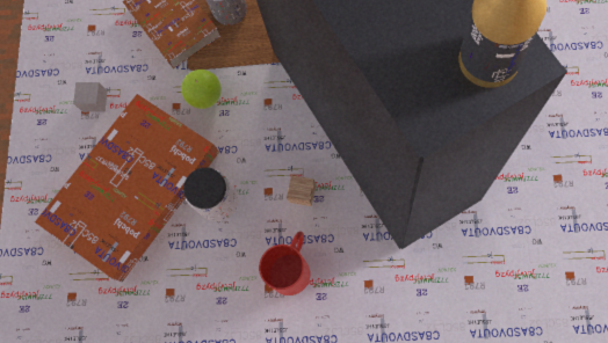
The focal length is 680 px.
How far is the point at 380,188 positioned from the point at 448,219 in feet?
0.831

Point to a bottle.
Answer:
(502, 23)

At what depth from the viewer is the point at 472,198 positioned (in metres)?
1.199

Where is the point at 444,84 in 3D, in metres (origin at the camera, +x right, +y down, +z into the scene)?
(0.150, -0.093, 0.714)

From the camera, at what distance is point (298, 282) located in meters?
1.181

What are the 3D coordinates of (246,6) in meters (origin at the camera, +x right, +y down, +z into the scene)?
(-0.120, -0.348, 1.440)

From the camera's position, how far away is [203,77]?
1.344 m

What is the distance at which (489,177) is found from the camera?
3.546 ft

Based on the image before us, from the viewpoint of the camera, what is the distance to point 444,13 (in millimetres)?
735

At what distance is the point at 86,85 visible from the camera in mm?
1391

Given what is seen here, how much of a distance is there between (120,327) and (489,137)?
2.726ft

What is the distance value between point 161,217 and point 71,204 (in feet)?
0.568

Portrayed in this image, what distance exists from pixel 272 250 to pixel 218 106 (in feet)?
1.159

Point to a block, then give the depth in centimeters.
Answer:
(301,190), 128.9 centimeters

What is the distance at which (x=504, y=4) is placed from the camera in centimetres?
57.4

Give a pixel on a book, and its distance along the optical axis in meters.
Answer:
[172, 19], 1.424 meters

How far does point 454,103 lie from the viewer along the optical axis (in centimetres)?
70.7
